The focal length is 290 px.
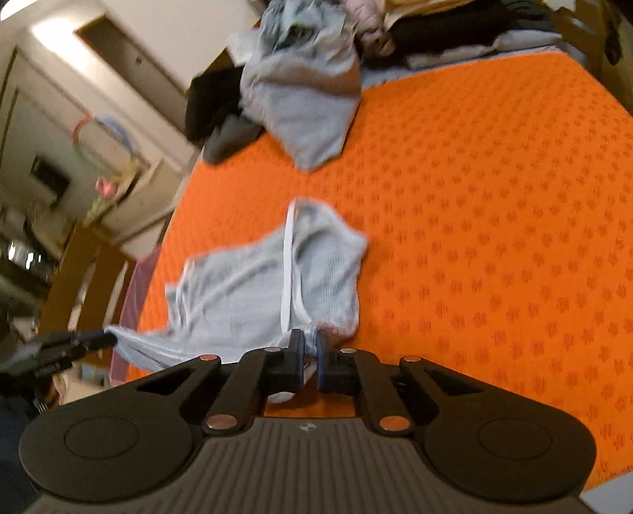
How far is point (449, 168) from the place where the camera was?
27.2cm

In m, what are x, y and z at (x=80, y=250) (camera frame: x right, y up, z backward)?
(-0.722, 0.047, -0.720)

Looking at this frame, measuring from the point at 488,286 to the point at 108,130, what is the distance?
317.4 cm

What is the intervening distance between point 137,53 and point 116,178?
64.38 inches

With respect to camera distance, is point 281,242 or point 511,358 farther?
point 281,242

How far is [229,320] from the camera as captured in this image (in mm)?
306

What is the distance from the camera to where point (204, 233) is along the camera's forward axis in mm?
448

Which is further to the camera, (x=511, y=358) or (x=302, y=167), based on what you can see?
(x=302, y=167)

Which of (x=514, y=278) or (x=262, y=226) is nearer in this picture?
(x=514, y=278)

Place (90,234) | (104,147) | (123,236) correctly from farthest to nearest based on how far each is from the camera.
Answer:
(123,236)
(104,147)
(90,234)

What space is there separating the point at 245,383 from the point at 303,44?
46.5cm

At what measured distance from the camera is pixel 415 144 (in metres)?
0.31

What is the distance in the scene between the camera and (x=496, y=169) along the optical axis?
0.24 meters

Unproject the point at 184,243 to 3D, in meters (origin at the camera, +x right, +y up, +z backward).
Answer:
(-0.214, 0.038, -0.471)

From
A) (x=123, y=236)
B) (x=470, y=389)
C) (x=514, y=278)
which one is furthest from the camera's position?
(x=123, y=236)

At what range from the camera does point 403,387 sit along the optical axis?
3.08 inches

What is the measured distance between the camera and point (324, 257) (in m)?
0.27

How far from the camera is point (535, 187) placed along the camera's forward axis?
0.690 feet

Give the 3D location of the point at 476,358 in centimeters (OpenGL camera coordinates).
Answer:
(12.3, -6.8, -18.3)

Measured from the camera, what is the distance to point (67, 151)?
2.30 meters

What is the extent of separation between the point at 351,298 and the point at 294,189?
0.643 ft

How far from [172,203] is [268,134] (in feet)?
8.02

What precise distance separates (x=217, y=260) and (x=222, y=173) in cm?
23.0
